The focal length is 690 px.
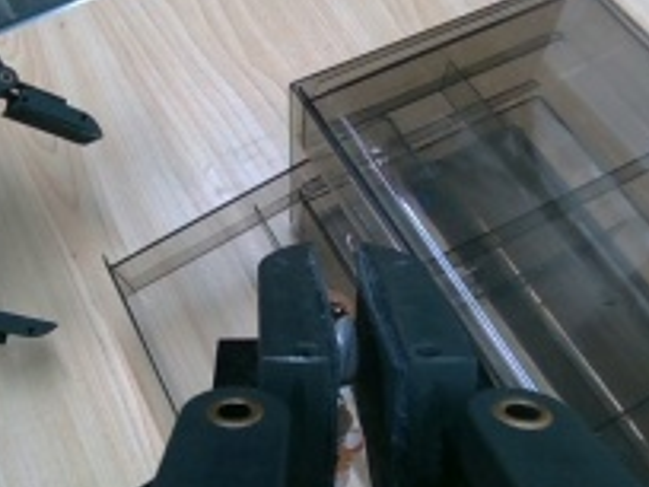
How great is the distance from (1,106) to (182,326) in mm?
174

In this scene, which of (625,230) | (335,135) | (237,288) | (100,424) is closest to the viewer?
(335,135)

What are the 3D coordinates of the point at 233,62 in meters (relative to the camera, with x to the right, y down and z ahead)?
(-0.053, -0.104, 0.396)

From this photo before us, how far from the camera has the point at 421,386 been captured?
0.246ft

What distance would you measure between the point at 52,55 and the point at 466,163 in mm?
252

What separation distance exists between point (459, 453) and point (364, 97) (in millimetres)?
208

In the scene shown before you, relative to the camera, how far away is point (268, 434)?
0.067 m

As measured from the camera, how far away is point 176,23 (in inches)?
16.11

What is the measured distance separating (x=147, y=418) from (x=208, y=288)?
0.221ft

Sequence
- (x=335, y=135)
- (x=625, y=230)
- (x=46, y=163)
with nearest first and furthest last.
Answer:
(x=335, y=135), (x=625, y=230), (x=46, y=163)

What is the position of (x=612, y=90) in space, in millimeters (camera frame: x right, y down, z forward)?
(116, -62, 290)

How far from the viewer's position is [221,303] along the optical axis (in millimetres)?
326

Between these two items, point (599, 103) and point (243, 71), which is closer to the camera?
point (599, 103)

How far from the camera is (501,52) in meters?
0.287

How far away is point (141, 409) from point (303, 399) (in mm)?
245

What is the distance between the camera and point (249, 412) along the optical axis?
2.80 inches

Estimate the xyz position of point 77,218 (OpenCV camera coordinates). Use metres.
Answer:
(-0.127, -0.013, 0.347)

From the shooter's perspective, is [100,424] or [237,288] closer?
[100,424]

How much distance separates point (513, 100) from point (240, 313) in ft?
0.503

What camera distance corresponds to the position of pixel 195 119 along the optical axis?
37.7cm

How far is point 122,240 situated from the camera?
1.119 ft

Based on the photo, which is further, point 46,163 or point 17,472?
point 46,163

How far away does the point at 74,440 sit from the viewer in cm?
29.4
